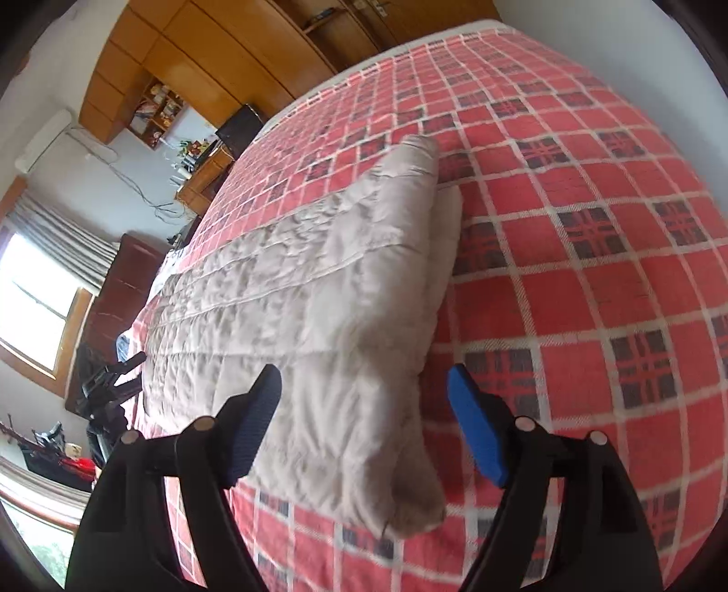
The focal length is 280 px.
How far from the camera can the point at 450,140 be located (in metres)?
0.26

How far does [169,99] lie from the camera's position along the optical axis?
1.68 meters

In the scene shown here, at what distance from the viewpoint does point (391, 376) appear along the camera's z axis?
5.12 inches

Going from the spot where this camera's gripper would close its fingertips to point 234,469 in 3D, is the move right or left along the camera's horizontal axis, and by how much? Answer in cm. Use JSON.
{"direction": "left", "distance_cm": 3.9}

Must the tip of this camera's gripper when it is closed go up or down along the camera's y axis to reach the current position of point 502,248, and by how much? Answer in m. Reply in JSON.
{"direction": "up", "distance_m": 0.071}

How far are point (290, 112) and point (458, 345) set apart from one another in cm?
84.1

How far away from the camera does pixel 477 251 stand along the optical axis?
0.19 m

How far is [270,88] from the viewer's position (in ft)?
4.92

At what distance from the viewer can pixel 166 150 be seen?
222.6cm

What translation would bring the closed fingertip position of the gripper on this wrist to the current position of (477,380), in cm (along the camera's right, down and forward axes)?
(6.4, 1.0, 1.8)

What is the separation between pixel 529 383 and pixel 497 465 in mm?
86

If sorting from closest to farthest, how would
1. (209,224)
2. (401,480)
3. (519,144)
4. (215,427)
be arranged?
(215,427), (401,480), (519,144), (209,224)

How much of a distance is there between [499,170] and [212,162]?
2686 millimetres

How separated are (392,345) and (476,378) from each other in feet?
0.18

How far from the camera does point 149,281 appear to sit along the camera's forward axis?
81.26 inches

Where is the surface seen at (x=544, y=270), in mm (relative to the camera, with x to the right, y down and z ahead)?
(116, -18, 153)

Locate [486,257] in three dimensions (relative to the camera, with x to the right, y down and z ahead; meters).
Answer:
(0.084, -0.029, 0.180)

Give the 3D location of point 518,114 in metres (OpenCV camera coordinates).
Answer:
(0.169, -0.203, 0.223)

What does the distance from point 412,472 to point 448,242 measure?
141mm

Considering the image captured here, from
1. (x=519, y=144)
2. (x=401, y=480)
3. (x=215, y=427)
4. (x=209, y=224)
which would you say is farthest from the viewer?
(x=209, y=224)

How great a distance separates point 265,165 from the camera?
0.55 m

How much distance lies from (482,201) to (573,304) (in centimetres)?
11.0

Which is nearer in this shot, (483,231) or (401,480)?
(401,480)

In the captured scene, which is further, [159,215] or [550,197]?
[159,215]

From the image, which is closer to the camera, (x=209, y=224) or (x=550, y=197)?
(x=550, y=197)

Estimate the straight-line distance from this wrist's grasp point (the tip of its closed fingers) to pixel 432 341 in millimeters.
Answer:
61

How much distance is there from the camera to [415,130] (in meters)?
0.30
